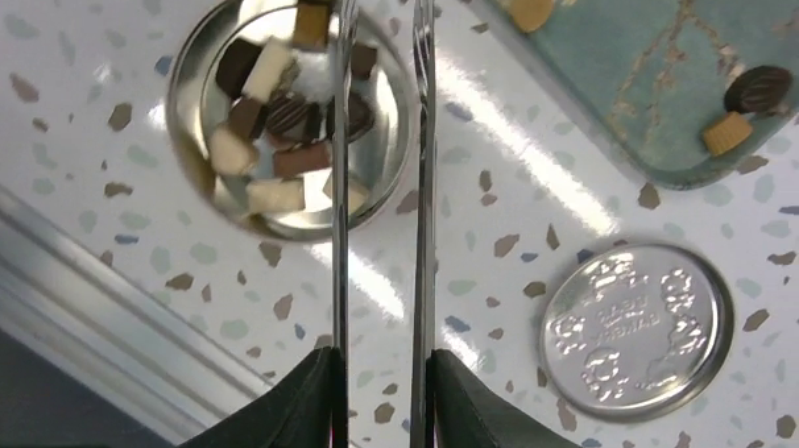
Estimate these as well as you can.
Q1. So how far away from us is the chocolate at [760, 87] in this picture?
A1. 30.9 cm

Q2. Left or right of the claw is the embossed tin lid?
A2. right

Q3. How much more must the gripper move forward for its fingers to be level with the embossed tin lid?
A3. 14.2 cm

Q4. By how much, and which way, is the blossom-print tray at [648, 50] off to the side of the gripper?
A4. right: 16.1 cm

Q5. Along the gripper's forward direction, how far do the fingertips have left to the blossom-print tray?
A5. 23.8 cm

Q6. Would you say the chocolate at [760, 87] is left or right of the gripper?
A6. right

